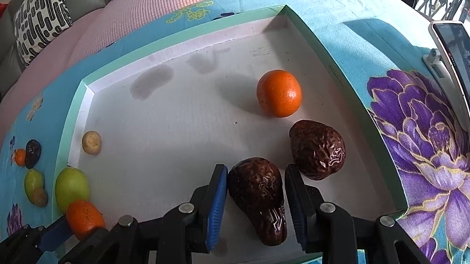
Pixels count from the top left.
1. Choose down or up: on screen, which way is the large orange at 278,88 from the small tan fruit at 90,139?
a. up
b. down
a.
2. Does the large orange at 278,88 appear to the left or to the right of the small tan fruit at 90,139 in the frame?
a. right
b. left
a.
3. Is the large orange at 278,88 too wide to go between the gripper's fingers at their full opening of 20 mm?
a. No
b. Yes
b.
